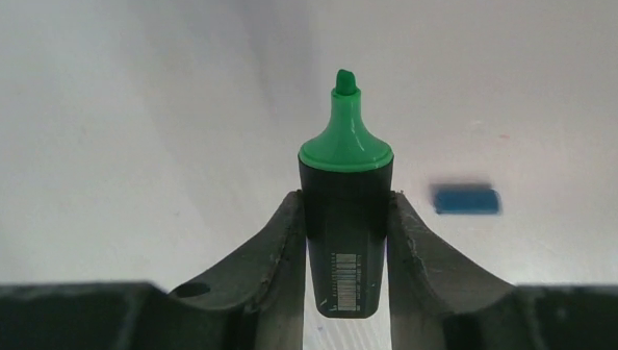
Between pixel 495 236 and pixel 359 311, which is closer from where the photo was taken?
pixel 359 311

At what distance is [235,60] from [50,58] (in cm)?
7.5

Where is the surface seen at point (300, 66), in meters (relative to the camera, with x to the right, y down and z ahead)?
(-0.003, -0.047, 0.191)

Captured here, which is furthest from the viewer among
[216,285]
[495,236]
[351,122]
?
[495,236]

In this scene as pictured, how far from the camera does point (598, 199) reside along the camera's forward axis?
0.218 metres

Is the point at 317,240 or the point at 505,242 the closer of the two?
the point at 317,240

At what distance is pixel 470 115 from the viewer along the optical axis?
0.653 feet

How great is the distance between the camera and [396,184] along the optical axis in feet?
0.705

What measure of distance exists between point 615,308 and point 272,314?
49 millimetres

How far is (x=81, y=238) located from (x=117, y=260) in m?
0.020

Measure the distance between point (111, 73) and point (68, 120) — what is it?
30mm

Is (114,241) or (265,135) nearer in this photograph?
(265,135)

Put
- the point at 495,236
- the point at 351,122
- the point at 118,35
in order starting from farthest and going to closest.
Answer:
the point at 495,236 > the point at 118,35 > the point at 351,122

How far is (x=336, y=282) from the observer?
0.509 ft

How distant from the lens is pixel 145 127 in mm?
204

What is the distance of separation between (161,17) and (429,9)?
0.110 m

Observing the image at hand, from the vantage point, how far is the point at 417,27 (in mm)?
182

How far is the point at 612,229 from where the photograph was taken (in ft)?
0.740

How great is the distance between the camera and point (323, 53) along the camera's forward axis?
18.8 centimetres

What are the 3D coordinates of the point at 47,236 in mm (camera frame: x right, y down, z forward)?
(-124, 29, 229)

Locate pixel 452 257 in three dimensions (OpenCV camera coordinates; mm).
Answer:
(29, 17, 90)

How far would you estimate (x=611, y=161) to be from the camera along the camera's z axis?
0.683 ft

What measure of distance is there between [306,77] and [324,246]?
81mm
